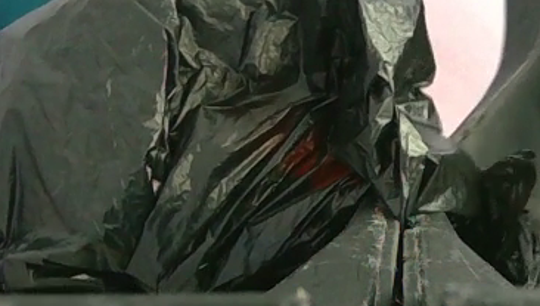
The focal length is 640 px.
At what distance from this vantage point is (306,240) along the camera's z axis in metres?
0.130

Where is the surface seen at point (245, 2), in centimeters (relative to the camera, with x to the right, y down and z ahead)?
(-0.5, -3.2, 13.6)

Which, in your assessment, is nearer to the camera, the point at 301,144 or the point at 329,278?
the point at 329,278

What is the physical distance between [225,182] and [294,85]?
0.078ft

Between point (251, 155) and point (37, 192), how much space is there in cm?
4.4

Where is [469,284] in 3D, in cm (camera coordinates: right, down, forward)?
(2.7, 1.8, 8.4)

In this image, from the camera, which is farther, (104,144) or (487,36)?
(487,36)

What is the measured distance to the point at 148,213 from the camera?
13.4cm

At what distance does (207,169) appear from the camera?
0.435ft

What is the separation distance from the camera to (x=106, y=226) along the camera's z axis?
0.438ft

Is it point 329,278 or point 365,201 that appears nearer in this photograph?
point 329,278

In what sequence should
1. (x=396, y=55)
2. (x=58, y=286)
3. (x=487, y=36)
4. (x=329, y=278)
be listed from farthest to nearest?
(x=487, y=36), (x=58, y=286), (x=396, y=55), (x=329, y=278)

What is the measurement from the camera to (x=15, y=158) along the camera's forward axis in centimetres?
14.4

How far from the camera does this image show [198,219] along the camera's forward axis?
0.133 m

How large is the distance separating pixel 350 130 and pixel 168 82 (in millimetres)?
38

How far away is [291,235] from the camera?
13.0 centimetres

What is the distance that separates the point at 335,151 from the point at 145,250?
4.3 cm

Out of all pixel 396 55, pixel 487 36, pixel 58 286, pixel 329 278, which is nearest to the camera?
pixel 329 278

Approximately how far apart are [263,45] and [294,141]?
0.069 feet

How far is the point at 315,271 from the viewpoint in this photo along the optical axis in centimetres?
9.4

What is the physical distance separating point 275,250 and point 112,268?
32 millimetres

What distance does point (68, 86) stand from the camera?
0.142m

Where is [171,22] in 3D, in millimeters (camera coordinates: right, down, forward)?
(-19, -27, 136)
